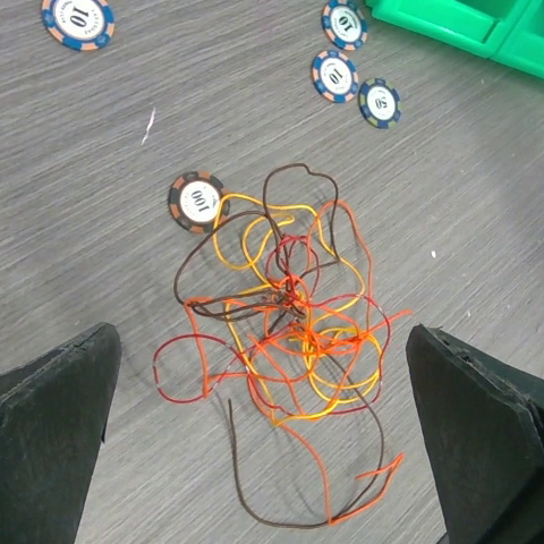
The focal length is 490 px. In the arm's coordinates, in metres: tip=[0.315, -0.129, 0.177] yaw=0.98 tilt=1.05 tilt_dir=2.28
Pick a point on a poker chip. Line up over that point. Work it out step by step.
Poker chip: pixel (84, 28)
Going straight down, the gripper lands at: (158, 332)
Error right in the picture ≈ -0.051 m
Error up in the picture ≈ 0.180 m
Picture right, in the arm's axes = (cos(yaw), sin(yaw)) = (cos(0.98), sin(0.98)) = (0.557, 0.830)
Picture up, in the arm's axes = (-sin(yaw), cos(yaw)) = (-0.830, 0.557)
Move = error right × picture right + error up × picture up = -0.051 × (0.557, 0.830) + 0.180 × (-0.830, 0.557) = (-0.178, 0.058) m
New position = tip + move = (0.315, -0.129) + (-0.178, 0.058) = (0.137, -0.071) m
Length of the move = √((-0.178)² + 0.058²) = 0.187 m
Lined up to begin with (within 0.02 m)? 0.187 ≥ 0.02, so no
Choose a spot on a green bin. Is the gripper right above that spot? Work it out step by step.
Green bin: pixel (472, 23)
Going straight down, the gripper lands at: (158, 332)
Error right in the picture ≈ 0.228 m
Error up in the picture ≈ 0.241 m
Picture right, in the arm's axes = (cos(yaw), sin(yaw)) = (cos(0.98), sin(0.98)) = (0.557, 0.830)
Picture up, in the arm's axes = (-sin(yaw), cos(yaw)) = (-0.830, 0.557)
Move = error right × picture right + error up × picture up = 0.228 × (0.557, 0.830) + 0.241 × (-0.830, 0.557) = (-0.073, 0.323) m
New position = tip + move = (0.315, -0.129) + (-0.073, 0.323) = (0.242, 0.194) m
Length of the move = √((-0.073)² + 0.323²) = 0.331 m
Lined up (within 0.02 m)? 0.331 ≥ 0.02, so no
